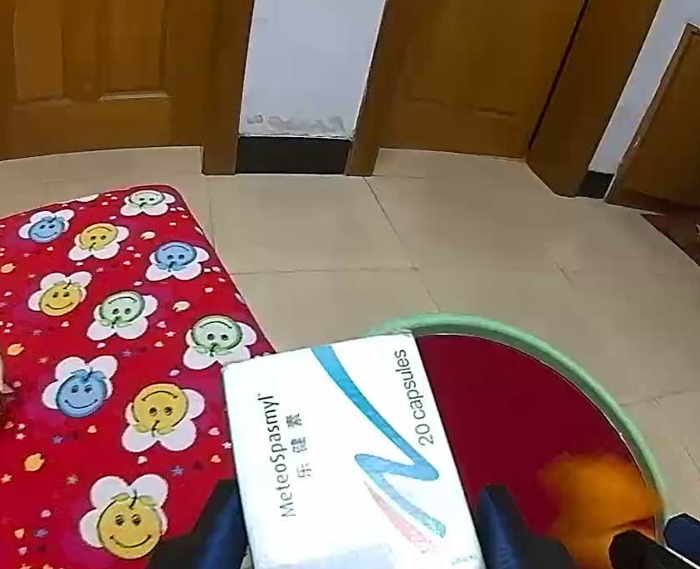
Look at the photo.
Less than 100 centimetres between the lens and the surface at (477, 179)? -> Nope.
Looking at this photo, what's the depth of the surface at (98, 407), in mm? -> 207 millimetres.
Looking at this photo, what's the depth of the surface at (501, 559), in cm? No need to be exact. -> 9 centimetres.
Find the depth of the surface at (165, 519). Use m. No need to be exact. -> 0.17 metres.
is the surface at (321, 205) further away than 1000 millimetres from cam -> Yep.
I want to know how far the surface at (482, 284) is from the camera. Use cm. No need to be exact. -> 132 centimetres.
